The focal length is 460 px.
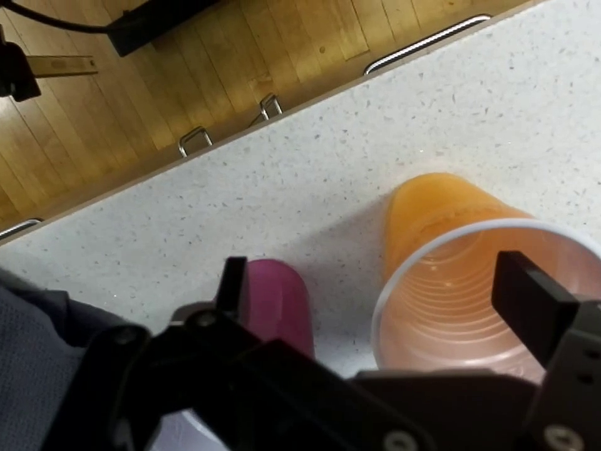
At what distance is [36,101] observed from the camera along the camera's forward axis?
1.181 meters

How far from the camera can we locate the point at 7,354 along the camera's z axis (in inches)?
12.29

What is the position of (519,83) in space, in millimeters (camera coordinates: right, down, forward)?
(117, -76, 250)

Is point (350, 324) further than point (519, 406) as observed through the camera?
Yes

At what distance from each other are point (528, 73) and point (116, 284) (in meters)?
0.285

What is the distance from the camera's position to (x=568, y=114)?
25.4 centimetres

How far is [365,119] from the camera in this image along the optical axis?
10.30 inches

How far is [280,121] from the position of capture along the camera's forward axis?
26.6 centimetres

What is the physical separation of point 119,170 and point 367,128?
109.5 centimetres

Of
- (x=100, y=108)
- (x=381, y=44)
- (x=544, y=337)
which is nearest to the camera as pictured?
(x=544, y=337)

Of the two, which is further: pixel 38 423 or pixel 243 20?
pixel 243 20

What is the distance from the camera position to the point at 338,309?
0.310m

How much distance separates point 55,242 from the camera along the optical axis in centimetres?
30.7

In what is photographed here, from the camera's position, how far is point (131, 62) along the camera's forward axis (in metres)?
1.113

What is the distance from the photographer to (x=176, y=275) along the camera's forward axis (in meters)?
0.310

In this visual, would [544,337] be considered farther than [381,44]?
No

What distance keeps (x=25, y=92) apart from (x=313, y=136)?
0.251m

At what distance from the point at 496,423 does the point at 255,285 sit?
0.195 m

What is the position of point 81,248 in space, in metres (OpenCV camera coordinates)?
(-0.149, 0.015, 0.307)

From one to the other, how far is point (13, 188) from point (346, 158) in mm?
1319

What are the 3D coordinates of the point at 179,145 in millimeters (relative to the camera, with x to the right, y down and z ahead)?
(-310, -204, 1164)

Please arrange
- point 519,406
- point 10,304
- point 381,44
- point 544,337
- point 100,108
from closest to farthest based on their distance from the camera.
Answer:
point 519,406, point 544,337, point 10,304, point 381,44, point 100,108

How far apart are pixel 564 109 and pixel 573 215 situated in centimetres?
6.3
